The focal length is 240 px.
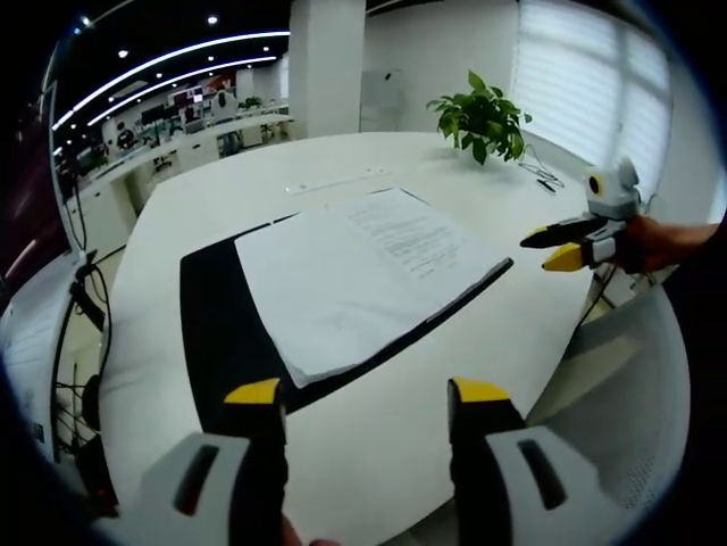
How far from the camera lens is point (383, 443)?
17.1cm

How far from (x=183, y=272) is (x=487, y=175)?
0.913 metres

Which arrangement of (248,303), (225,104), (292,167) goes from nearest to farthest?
(248,303) → (292,167) → (225,104)

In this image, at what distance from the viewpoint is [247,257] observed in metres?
0.337

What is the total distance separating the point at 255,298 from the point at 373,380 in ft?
0.580

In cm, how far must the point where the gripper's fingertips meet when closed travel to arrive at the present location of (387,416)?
10.5

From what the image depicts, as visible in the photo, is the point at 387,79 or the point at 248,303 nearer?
the point at 248,303

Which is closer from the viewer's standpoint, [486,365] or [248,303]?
[486,365]

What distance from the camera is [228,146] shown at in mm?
3480

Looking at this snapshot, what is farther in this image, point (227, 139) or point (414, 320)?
point (227, 139)

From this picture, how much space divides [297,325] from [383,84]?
3619mm

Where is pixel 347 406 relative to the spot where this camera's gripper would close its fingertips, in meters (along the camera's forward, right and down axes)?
(0.081, -0.022, 0.064)

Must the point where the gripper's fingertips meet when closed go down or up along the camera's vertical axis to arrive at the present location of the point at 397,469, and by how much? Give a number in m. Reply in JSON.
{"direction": "down", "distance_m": 0.108}

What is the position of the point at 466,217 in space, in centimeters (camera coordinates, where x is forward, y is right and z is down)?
(46.6, 21.0, -11.7)

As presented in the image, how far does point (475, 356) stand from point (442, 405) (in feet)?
0.233

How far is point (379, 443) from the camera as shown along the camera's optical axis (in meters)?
0.171

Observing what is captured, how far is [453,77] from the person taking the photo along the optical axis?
6.311 feet

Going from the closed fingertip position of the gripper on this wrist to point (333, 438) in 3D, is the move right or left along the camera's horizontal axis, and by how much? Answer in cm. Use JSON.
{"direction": "left", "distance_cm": 3.3}

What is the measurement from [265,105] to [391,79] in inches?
133.17

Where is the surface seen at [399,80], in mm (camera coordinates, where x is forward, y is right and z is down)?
(2413, 436, -2577)

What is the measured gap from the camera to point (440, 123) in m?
0.817

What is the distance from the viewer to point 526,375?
213 millimetres

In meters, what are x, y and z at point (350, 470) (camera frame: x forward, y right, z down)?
(0.151, -0.014, 0.166)

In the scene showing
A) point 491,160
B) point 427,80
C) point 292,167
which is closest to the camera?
point 292,167

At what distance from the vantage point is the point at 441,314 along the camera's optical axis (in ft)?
0.917

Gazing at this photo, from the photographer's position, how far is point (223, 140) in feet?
11.121

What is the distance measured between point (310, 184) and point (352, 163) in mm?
210
